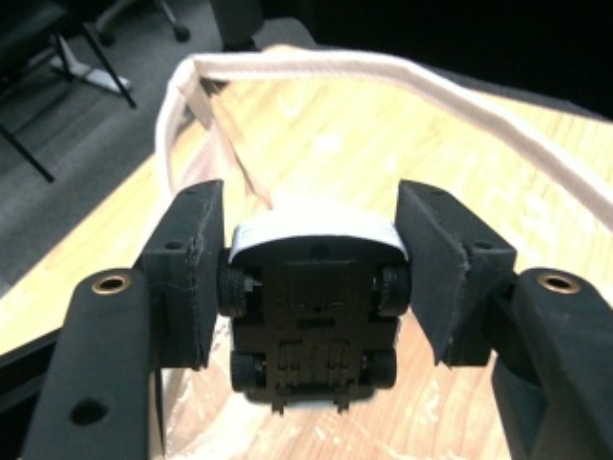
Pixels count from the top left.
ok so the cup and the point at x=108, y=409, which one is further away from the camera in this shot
I can't spot any cup.
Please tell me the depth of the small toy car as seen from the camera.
103 mm
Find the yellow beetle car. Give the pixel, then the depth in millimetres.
I don't see any yellow beetle car in this image.
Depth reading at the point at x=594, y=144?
389 mm
